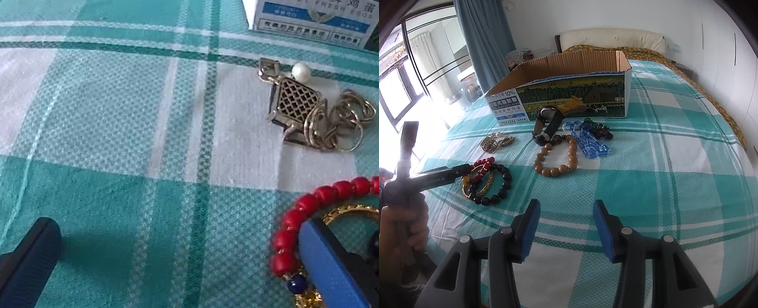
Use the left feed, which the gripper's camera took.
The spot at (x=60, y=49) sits 16.6 centimeters from the camera.
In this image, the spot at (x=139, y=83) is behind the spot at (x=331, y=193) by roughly 3.1 centimeters.
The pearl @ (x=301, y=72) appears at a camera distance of 16.1 centimeters.
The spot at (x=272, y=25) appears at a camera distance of 18.2 centimeters.
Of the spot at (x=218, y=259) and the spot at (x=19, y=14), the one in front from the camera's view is the spot at (x=218, y=259).
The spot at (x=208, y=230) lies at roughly 12.3 centimeters from the camera.
